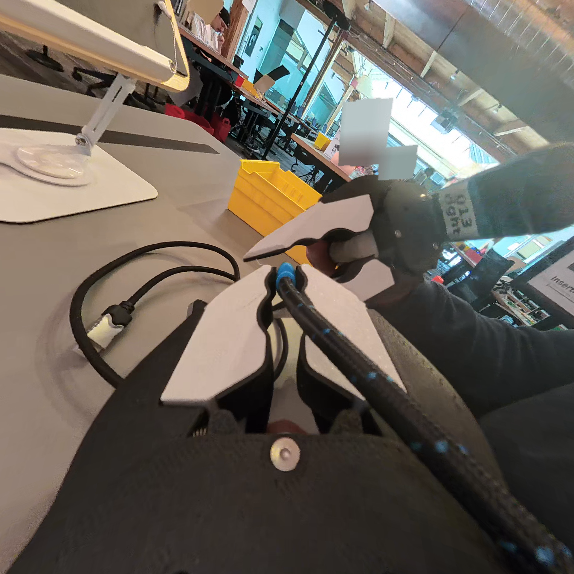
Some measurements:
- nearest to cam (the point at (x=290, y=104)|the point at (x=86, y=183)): the point at (x=86, y=183)
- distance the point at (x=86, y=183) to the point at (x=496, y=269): 2.8 m
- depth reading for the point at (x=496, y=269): 2.2 m
